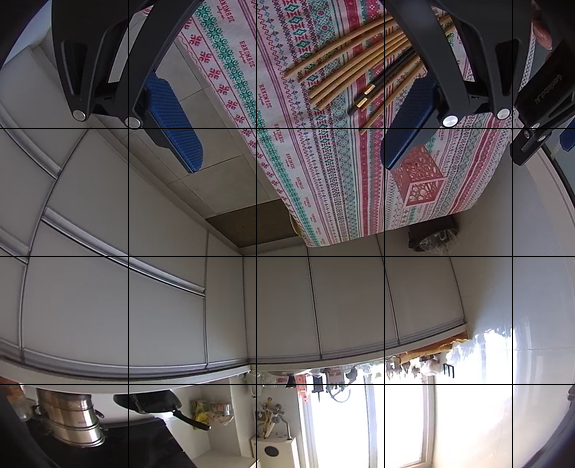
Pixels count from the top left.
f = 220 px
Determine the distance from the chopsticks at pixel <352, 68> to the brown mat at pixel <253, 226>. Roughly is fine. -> 1040 mm
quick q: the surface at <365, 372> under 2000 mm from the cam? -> yes
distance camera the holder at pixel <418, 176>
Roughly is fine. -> 317 mm
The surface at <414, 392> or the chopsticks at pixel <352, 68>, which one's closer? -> the chopsticks at pixel <352, 68>
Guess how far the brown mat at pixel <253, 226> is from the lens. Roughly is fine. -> 1208 mm
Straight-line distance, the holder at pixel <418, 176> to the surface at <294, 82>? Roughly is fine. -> 243 mm
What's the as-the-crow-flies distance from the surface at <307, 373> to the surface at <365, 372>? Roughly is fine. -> 442 mm
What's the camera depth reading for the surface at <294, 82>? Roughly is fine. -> 250 mm
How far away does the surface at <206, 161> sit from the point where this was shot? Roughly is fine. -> 752 mm
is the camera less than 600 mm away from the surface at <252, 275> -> no
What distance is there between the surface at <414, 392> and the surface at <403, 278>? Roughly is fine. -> 1121 mm
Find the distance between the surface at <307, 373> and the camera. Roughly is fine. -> 1369 mm
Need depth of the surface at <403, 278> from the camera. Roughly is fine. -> 1034 mm
